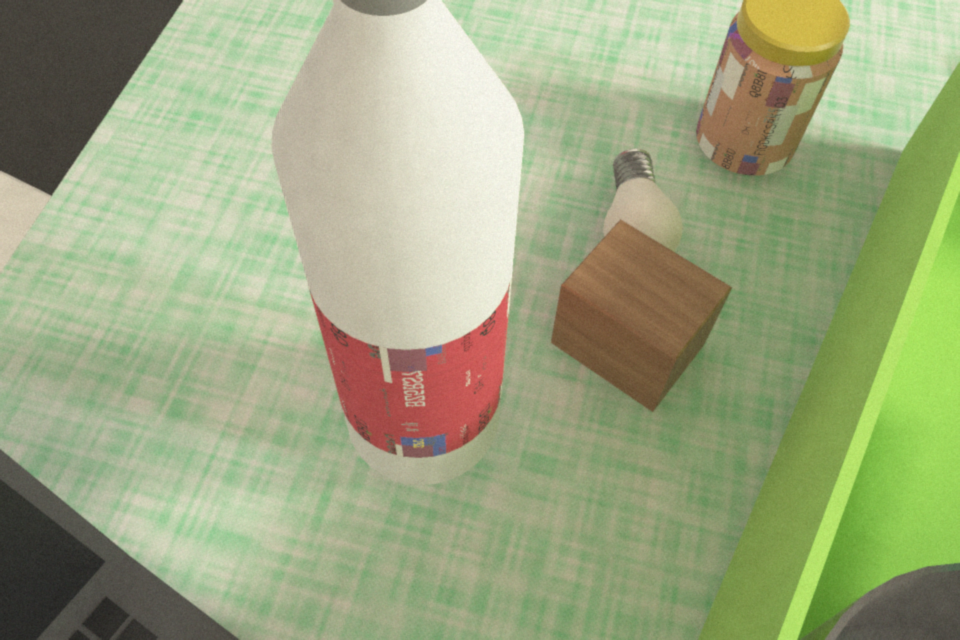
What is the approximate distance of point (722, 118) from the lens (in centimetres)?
56.8

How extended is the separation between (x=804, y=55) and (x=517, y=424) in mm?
271

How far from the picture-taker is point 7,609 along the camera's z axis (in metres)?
0.397

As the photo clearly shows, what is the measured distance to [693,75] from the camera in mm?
649

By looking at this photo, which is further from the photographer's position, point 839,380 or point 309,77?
point 839,380

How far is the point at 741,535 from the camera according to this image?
1.539 ft

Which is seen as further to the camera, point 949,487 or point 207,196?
point 207,196

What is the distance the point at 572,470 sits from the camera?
1.601 ft

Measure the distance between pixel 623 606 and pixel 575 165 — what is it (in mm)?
297

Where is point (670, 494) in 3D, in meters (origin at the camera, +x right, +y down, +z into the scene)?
(0.105, 0.096, 0.482)

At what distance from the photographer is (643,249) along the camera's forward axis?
0.486 m

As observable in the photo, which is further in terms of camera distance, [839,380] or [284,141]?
[839,380]

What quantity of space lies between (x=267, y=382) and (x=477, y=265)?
0.239m

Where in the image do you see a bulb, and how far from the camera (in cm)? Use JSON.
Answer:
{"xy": [642, 200], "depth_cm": 52.7}

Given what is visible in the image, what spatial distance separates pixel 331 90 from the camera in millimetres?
264

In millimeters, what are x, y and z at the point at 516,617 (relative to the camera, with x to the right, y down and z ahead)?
(19, 152, 446)

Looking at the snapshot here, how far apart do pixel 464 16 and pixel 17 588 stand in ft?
1.629

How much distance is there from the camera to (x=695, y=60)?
0.657 meters

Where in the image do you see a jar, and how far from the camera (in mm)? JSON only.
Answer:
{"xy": [770, 82], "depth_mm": 523}
